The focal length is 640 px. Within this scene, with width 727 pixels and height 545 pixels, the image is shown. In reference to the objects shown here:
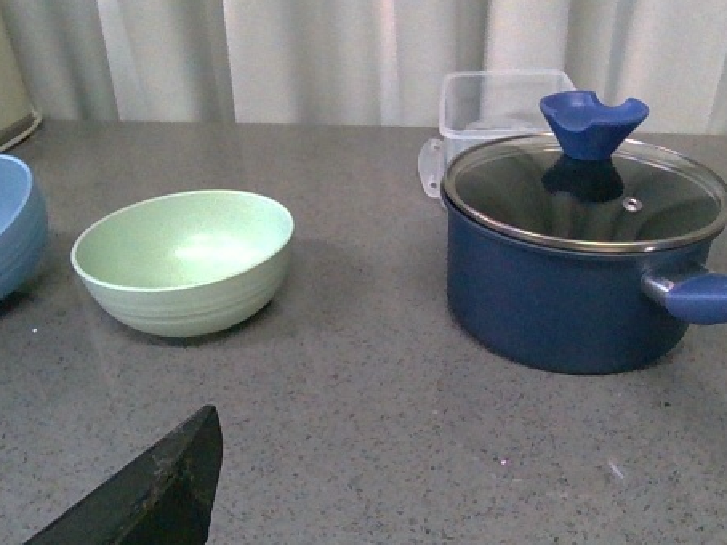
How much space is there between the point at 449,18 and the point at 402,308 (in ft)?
1.329

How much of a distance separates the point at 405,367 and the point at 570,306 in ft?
0.338

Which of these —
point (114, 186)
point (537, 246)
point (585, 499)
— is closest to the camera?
point (585, 499)

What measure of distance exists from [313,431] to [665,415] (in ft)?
0.617

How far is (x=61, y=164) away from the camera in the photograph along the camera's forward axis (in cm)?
70.3

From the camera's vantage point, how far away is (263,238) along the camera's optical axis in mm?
457

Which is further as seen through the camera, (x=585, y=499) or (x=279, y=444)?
(x=279, y=444)

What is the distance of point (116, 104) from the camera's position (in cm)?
82.8

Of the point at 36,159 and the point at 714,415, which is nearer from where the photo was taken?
the point at 714,415

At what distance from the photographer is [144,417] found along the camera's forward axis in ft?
1.155

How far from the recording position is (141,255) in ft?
1.486

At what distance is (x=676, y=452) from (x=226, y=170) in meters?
0.508

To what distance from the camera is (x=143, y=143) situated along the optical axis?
29.57 inches

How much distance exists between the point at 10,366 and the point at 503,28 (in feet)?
1.845

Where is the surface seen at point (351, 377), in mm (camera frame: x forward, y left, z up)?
(371, 6, -61)

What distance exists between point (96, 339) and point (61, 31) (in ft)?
1.763

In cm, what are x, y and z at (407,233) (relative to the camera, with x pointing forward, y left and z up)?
(52.7, -3.7, 3.2)

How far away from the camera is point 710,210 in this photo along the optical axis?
1.084ft

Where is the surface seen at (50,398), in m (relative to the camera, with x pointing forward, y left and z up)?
(0.370, 0.174, -0.071)

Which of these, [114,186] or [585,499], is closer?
[585,499]

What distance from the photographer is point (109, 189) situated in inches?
25.09

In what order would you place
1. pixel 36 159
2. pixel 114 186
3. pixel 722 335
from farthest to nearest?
pixel 36 159
pixel 114 186
pixel 722 335

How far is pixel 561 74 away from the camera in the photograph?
67.7 cm
